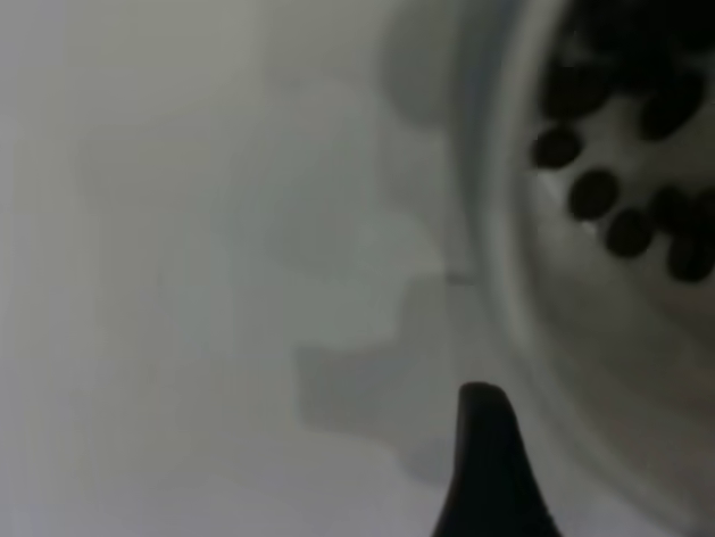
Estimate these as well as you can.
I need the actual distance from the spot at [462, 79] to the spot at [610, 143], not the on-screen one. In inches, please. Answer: ~1.4 in
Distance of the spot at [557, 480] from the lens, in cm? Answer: ~17.8 cm
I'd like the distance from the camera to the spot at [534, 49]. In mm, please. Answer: ~148 mm
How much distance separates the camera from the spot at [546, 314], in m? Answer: ~0.165 m
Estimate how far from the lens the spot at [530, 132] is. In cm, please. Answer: ~15.4 cm
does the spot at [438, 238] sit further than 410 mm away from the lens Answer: No
